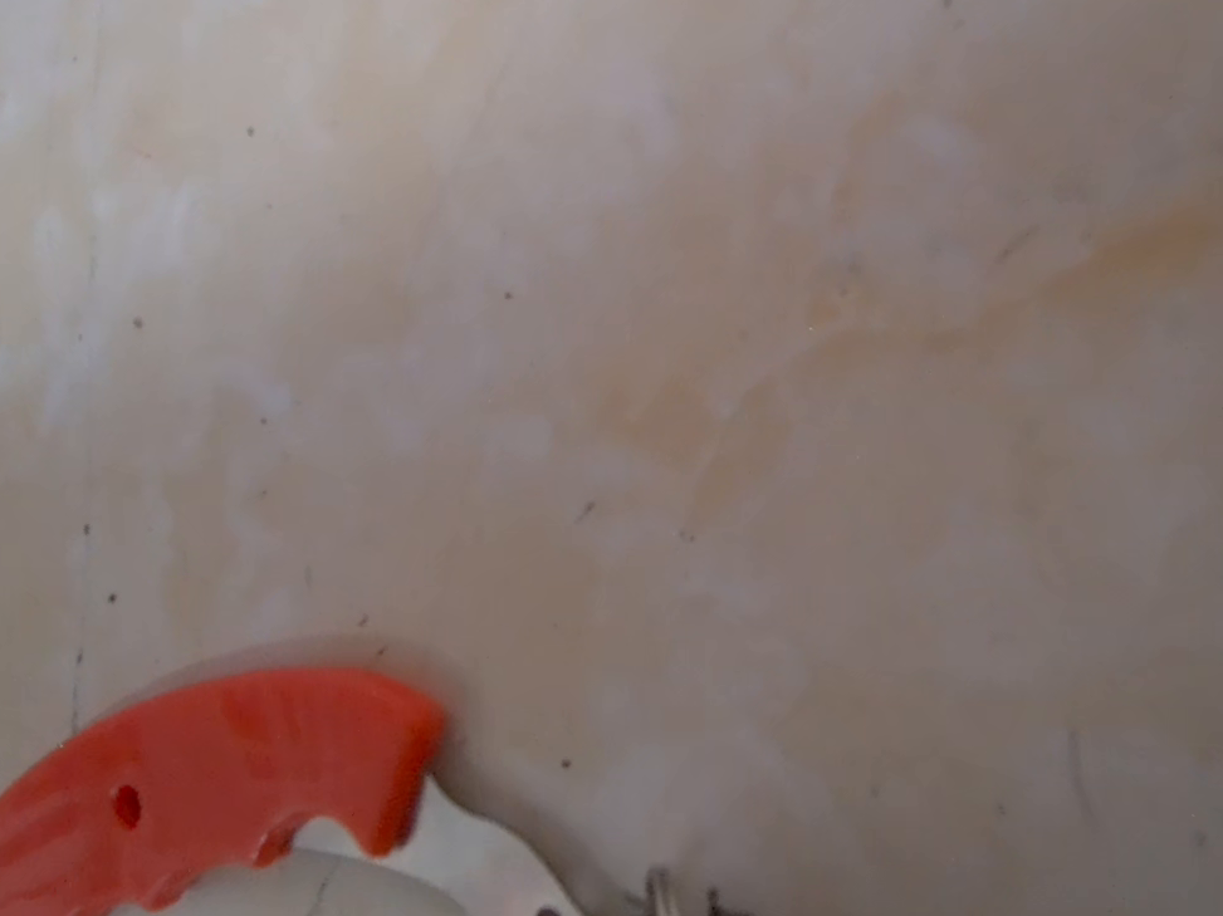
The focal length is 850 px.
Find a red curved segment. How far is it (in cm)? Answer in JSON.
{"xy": [182, 785], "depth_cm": 12.6}
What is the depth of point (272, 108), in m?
0.133
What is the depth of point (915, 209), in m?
0.093
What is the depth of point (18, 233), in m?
0.158
